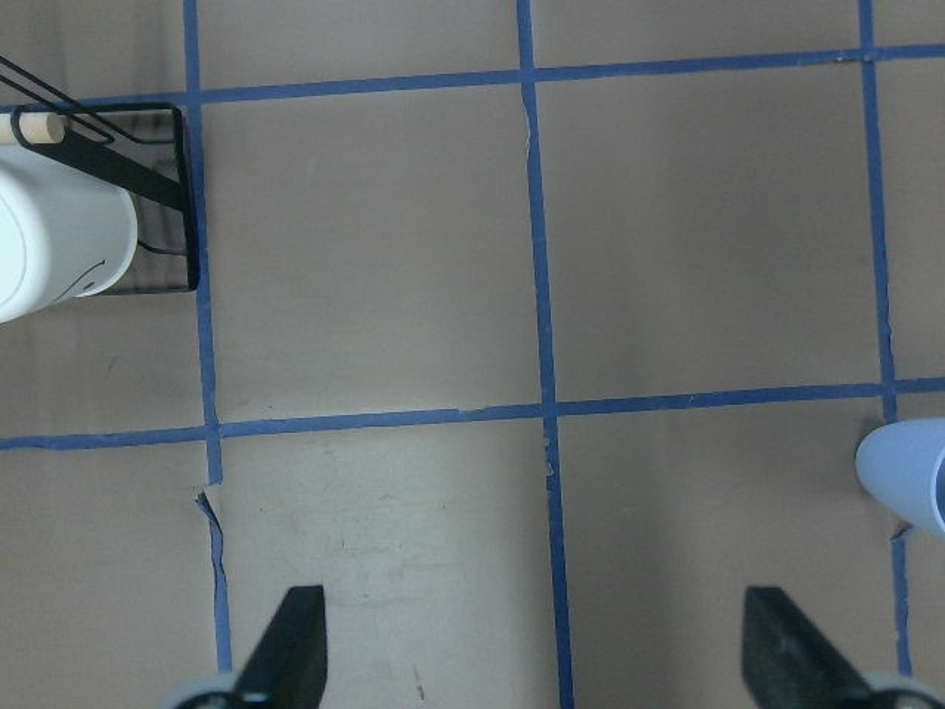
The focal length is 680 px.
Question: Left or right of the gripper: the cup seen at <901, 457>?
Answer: Right.

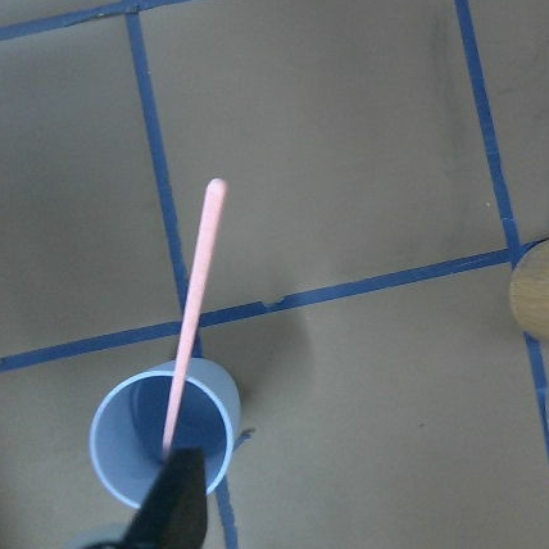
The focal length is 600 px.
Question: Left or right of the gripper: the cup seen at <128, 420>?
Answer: Left.

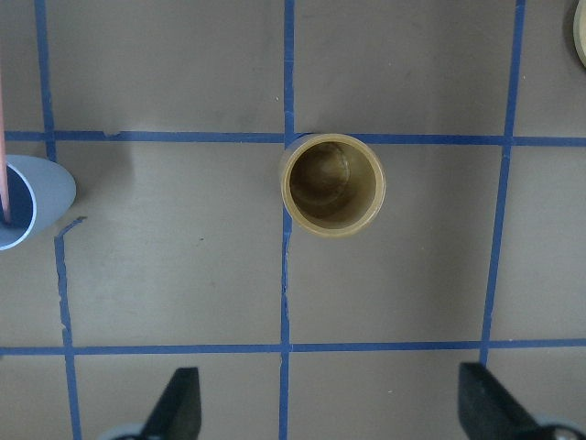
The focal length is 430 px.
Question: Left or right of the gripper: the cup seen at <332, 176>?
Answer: Right.

